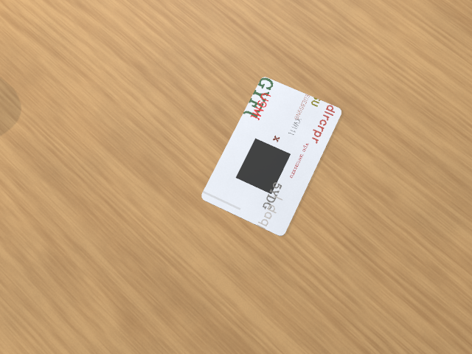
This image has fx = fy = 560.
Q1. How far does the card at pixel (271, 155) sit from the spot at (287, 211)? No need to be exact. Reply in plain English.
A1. That's roughly 3 cm.

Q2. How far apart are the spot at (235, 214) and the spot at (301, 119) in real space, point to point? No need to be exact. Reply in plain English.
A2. I'd say 7 cm.

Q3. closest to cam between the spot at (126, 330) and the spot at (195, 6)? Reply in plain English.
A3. Looks like the spot at (126, 330).

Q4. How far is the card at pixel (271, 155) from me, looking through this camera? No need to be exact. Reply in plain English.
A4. It's about 33 cm away.

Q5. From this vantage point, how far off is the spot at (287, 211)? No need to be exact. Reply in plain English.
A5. Estimated at 32 cm.

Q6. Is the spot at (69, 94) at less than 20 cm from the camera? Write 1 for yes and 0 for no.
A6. 0

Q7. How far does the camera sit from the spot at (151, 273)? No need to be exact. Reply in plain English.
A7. Looks like 32 cm.

